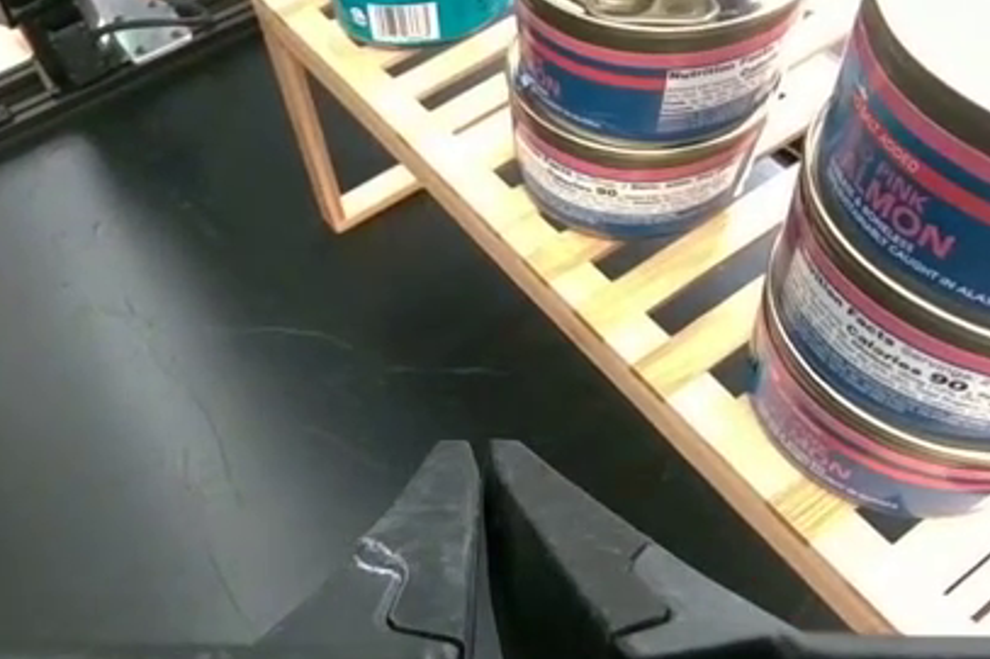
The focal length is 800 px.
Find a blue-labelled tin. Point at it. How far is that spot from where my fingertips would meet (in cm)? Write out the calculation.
Where the fingertips would meet: at (495, 486), depth ≈ 10.9 cm
Blue-labelled tin: at (650, 49), depth ≈ 19.9 cm
Ahead = object depth − fingertip depth = 19.9 − 10.9 = 9.0 cm
Right of the fingertips ≈ 4.8 cm
Down from the fingertips ≈ -9.5 cm
Straight-line distance = √(ahead² + right² + down²) = √(9.0² + 4.8² + (-9.5)²) = 13.9 cm
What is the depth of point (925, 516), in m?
0.20
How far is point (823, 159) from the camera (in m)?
0.15
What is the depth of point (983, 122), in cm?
11.3
